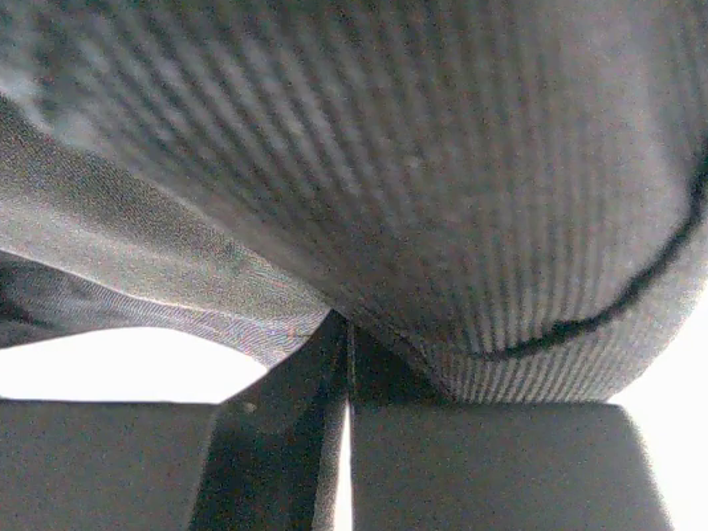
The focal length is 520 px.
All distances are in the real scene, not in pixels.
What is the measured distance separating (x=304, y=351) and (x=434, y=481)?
76 mm

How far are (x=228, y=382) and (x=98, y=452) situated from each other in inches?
9.01

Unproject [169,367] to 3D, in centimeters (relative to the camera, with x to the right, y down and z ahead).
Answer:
(-9.5, 5.3, 27.2)

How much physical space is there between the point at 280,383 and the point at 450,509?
61mm

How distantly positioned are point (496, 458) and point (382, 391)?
2.13 inches

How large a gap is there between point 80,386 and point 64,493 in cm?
37.9

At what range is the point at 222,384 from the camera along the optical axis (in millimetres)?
259

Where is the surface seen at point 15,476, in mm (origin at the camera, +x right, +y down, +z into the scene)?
(-20, 13, 32)

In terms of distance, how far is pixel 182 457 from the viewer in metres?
0.032

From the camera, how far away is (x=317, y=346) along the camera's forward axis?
10.9 centimetres

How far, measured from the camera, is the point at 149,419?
0.034 m

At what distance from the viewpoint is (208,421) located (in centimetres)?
3.4

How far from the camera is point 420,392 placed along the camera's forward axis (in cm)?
8.5

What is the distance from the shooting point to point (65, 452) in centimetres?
3.2

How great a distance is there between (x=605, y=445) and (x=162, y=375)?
28.4 centimetres

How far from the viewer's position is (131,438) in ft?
0.108

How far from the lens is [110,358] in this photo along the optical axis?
0.296m

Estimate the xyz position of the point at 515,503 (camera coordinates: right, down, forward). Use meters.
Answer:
(0.009, 0.014, 0.030)
